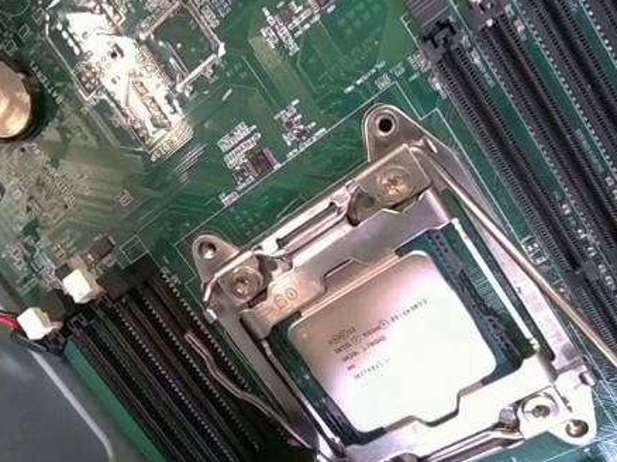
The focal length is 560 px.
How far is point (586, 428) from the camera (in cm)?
14.8
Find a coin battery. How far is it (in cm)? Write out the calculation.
Position in the image: (3, 99)
Endpoints: (2, 59), (2, 141)
Apparent span = 141 − 59 = 82 px
True span ≈ 2.1 cm
Distance from the camera = focal length × true span / apparent span = 560 × 2.1 / 82 = 14.3 cm
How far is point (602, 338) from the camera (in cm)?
13.6
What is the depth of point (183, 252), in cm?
15.9
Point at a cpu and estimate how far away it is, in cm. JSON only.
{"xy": [407, 354], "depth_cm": 14.5}
